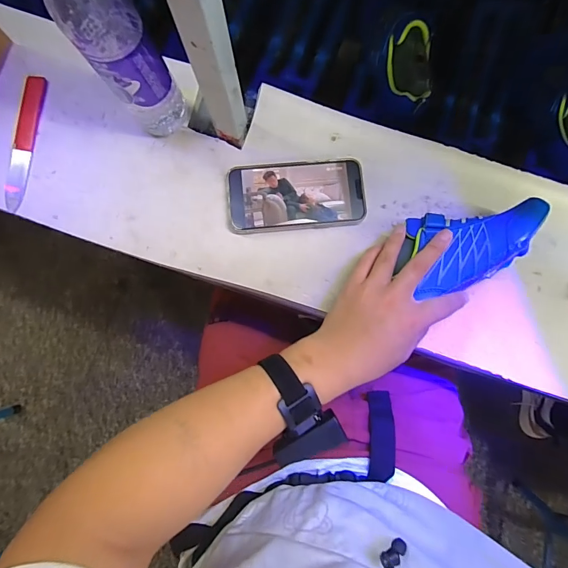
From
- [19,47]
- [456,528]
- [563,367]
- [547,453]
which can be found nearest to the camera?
[456,528]

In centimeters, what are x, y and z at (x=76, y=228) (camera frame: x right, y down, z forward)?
(-24.1, -6.5, 45.0)

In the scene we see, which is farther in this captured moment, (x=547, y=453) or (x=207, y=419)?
(x=547, y=453)

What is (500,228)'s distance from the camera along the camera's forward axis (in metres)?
0.36

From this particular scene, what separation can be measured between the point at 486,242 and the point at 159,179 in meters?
0.38

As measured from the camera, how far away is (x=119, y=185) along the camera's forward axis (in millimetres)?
458

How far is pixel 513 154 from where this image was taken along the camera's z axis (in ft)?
1.79

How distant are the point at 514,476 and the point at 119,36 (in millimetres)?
1357

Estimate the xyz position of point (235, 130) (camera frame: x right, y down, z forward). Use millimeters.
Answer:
(-54, -178, 429)

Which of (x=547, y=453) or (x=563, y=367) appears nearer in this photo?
(x=563, y=367)

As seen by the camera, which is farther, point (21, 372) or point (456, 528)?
point (21, 372)

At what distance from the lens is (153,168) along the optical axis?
17.94 inches

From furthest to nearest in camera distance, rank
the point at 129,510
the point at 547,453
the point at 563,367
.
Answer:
the point at 547,453 > the point at 563,367 > the point at 129,510

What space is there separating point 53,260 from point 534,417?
150.3cm

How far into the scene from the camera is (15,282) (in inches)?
46.31

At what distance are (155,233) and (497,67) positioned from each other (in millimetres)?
571

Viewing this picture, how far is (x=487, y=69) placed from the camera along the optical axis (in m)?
0.55

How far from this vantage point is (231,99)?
0.38 metres

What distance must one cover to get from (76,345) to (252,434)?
1045mm

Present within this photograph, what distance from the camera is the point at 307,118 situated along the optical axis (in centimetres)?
46.3

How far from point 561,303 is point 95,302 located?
1184 millimetres

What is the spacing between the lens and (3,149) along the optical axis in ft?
1.53

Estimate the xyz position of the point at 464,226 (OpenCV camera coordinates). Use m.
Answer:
(0.193, -0.061, 0.379)
